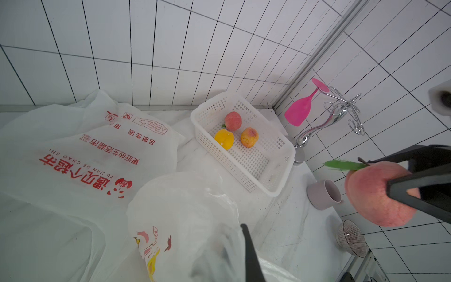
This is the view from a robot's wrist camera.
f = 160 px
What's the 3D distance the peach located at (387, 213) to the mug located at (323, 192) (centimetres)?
That's roughly 47.4 centimetres.
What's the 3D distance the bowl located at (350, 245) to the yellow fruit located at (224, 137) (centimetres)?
That's roughly 59.3 centimetres.
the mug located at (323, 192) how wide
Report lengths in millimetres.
About 121 millimetres, judging by the image.
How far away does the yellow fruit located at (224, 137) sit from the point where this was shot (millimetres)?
Around 535 millimetres.
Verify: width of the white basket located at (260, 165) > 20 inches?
No.
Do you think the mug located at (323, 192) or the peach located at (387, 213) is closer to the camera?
It's the peach.
